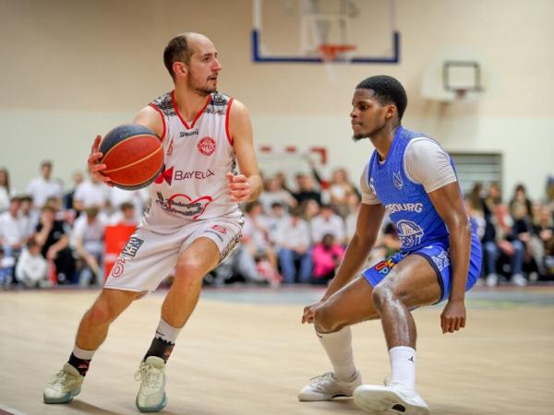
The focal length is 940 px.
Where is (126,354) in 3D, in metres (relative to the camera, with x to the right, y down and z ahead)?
(-1.09, 1.07, 6.81)

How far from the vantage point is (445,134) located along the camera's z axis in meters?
20.7

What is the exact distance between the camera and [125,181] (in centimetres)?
464

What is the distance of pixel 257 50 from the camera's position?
1709cm

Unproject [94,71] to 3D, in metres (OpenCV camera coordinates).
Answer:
(-3.74, -2.79, 19.21)

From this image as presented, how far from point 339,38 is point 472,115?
436cm

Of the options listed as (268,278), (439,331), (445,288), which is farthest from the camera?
(268,278)

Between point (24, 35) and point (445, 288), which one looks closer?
point (445, 288)

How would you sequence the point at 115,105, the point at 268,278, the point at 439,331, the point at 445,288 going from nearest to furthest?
1. the point at 445,288
2. the point at 439,331
3. the point at 268,278
4. the point at 115,105

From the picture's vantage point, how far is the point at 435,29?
20.7m

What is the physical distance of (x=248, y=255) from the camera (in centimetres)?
1594

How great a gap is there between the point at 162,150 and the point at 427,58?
1658cm

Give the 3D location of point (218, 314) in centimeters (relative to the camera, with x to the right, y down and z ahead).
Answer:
(-65, 118, 1042)

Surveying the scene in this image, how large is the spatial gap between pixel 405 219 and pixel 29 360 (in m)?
2.98

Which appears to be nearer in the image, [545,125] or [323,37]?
[323,37]

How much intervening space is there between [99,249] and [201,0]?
672 cm

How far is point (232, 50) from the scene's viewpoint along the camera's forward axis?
64.6 ft

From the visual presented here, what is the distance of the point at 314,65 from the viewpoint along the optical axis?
2025cm

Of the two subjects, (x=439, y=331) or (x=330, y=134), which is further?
(x=330, y=134)

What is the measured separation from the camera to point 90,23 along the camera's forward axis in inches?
756

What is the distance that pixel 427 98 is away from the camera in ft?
67.2

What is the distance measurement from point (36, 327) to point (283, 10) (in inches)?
489

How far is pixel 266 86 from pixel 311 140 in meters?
1.51
